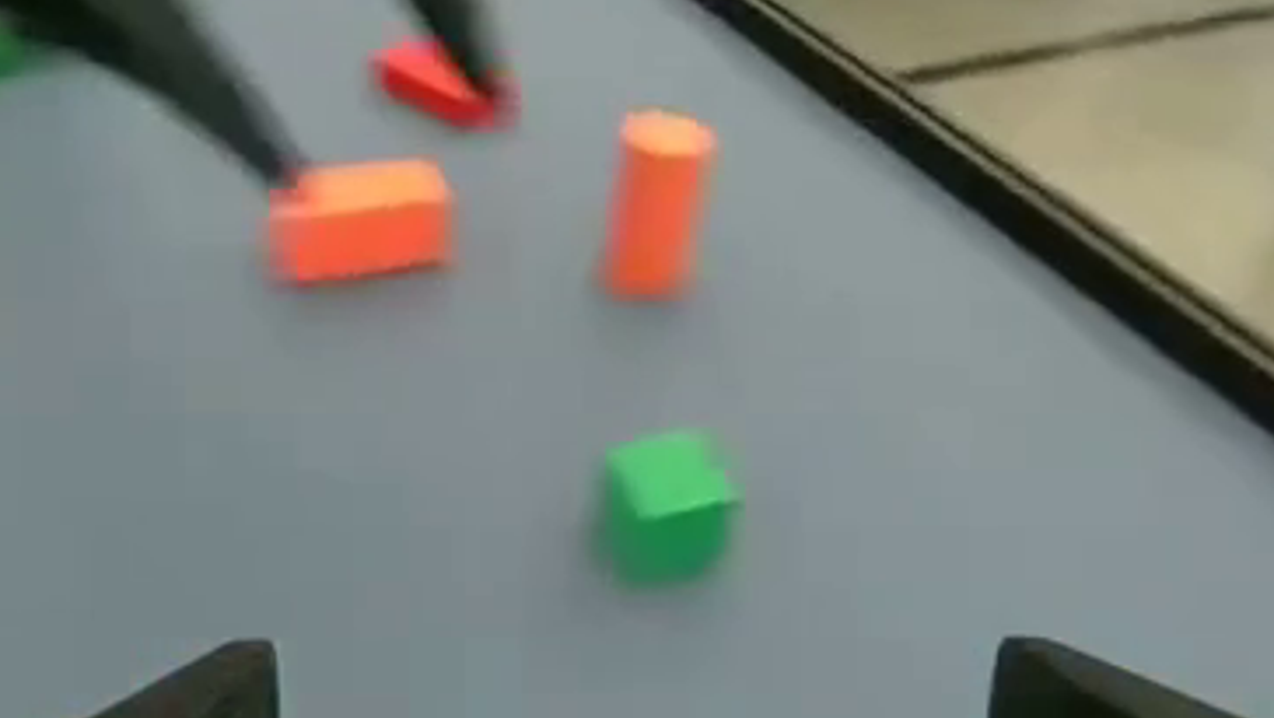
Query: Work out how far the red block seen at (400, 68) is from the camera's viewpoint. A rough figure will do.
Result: Maybe 50 cm.
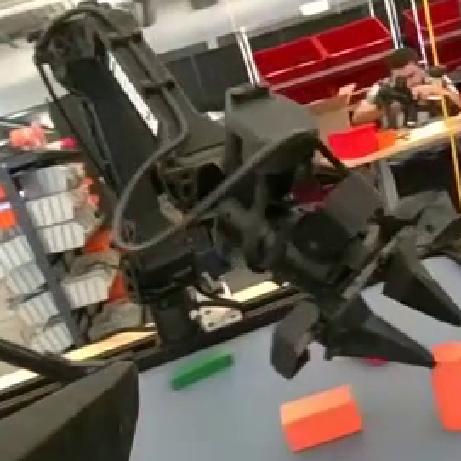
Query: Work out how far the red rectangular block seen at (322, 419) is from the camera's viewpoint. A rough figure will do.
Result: Maybe 43 cm.
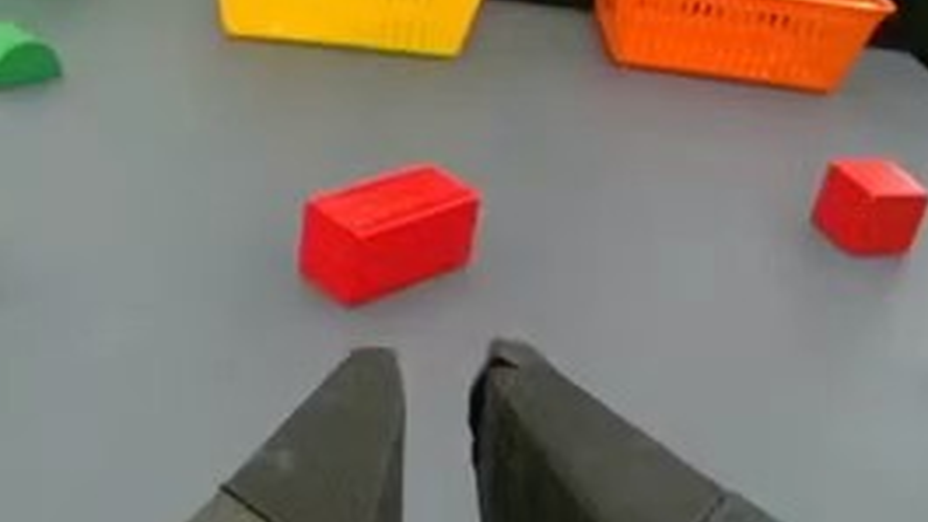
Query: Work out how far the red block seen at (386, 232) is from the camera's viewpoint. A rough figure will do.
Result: Maybe 39 cm.
